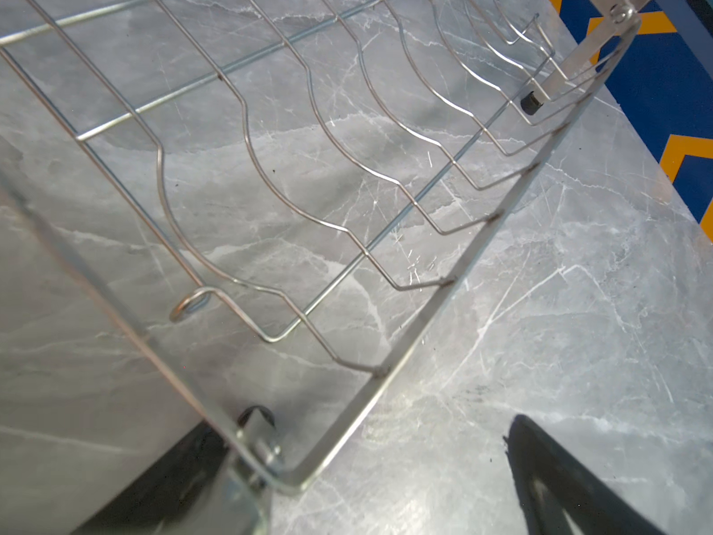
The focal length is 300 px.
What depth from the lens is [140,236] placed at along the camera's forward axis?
0.466ft

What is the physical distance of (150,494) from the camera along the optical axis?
0.07 meters

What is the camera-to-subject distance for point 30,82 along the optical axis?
0.14 meters

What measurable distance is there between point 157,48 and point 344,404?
206mm

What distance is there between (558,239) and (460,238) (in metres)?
0.09

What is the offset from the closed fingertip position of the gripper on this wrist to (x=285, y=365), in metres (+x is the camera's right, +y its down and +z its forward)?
(-0.038, -0.005, 0.050)

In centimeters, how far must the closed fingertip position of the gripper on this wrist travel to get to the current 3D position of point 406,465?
7.3

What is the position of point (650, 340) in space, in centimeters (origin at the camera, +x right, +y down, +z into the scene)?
(23.8, 5.5, 23.1)

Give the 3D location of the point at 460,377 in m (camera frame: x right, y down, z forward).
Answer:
(0.061, 0.060, 0.172)

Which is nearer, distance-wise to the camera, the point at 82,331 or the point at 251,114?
the point at 82,331

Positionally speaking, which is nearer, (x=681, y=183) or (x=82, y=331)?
(x=82, y=331)

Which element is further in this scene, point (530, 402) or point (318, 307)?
point (530, 402)

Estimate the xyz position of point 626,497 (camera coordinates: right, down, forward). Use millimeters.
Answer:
(173, 137, 185)

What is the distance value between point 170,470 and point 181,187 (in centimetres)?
12.3

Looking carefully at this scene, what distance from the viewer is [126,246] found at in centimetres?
13.9

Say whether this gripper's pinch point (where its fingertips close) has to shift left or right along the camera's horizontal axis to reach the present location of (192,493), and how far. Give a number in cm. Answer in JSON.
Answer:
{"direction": "left", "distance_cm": 4.7}

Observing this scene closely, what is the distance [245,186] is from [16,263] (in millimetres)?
94

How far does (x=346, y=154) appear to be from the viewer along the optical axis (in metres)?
0.19

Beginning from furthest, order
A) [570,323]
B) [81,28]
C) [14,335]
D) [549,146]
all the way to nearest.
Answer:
[549,146], [570,323], [81,28], [14,335]

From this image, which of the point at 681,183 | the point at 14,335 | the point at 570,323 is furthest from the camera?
the point at 681,183

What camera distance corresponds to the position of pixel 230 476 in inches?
5.03

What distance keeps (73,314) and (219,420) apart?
7.1 centimetres

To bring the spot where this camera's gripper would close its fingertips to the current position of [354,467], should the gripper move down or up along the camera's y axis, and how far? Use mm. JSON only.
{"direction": "down", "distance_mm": 40}

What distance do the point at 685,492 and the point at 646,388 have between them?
2.57 inches

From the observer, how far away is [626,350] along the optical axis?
0.22 m

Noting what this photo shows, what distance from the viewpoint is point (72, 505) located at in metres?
0.11

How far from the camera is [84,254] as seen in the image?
13.4 cm
